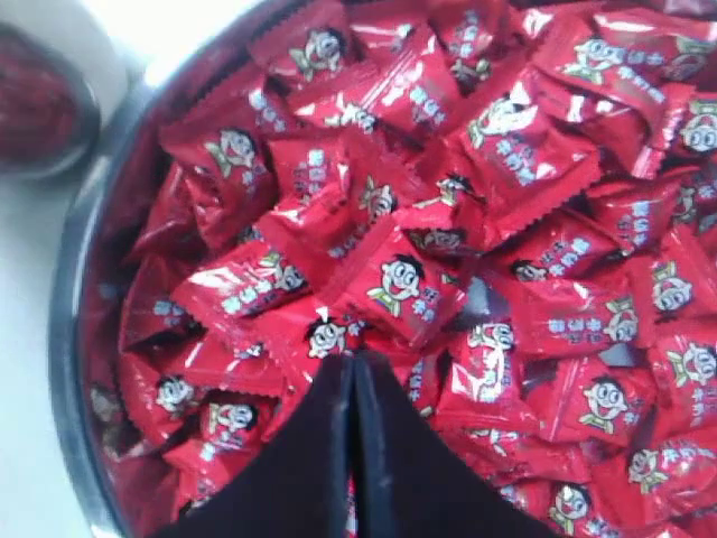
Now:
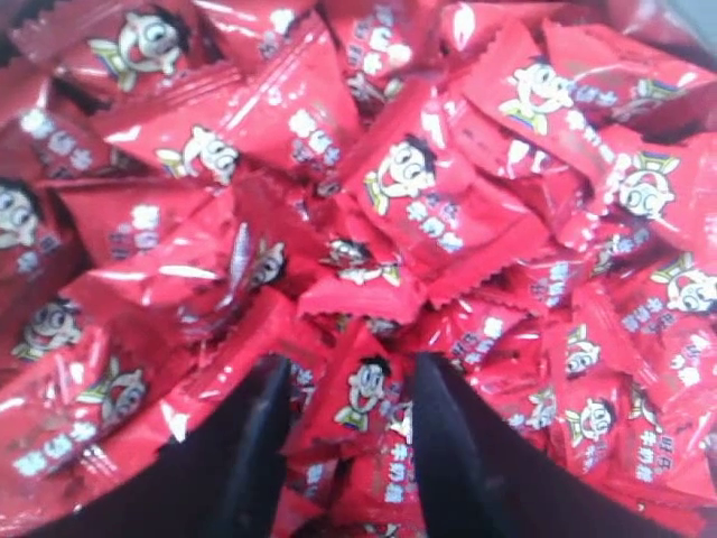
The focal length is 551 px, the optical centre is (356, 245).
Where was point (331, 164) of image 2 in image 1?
[438, 124]
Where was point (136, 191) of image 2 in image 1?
[311, 141]
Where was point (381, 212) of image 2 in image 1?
[476, 146]
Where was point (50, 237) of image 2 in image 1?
[260, 166]
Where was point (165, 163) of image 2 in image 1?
[329, 127]
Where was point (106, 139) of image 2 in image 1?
[295, 112]
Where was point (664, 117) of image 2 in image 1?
[709, 69]
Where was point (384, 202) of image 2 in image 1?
[480, 138]
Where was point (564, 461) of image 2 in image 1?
[668, 400]
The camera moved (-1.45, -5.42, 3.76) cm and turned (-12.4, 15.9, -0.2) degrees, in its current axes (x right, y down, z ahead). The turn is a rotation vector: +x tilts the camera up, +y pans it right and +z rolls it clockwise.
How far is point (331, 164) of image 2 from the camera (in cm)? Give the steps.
In image 1: (438, 124)
Lens distortion: small
Corrected for the turn = (438, 124) rotated by (12.4, -15.9, 0.2) degrees = (285, -10)
Parallax in y = -10 - 164 = -174 px
Pixels from centre = -10 - 245 = -255 px
Depth = (focal length * move down - pixels from centre * move ahead) / parallax = (551 * (-5.42) - (-255) * 3.76) / (-174) = (-2986.42 - (-958.8)) / (-174) = -2027.62 / (-174) = 11.7 cm
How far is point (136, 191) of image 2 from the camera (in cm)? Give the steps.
In image 1: (311, 141)
Lens distortion: small
Corrected for the turn = (311, 141) rotated by (12.4, -15.9, 0.2) degrees = (140, -3)
Parallax in y = -3 - 191 = -194 px
Pixels from centre = -3 - 245 = -248 px
Depth = (focal length * move down - pixels from centre * move ahead) / parallax = (551 * (-5.42) - (-248) * 3.76) / (-194) = (-2986.42 - (-932.48)) / (-194) = -2053.94 / (-194) = 10.6 cm
